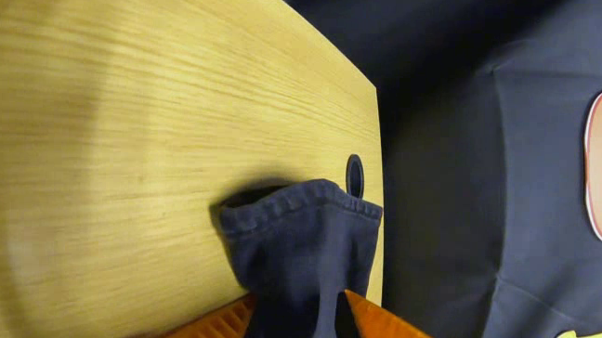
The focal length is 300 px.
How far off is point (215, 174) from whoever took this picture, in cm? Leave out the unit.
12.5

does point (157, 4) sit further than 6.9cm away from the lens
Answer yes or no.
yes

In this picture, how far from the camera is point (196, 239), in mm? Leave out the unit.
113

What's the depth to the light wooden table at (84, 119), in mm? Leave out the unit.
73

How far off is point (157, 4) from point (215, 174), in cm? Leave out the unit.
8.7

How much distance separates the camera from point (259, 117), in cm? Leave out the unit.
15.4

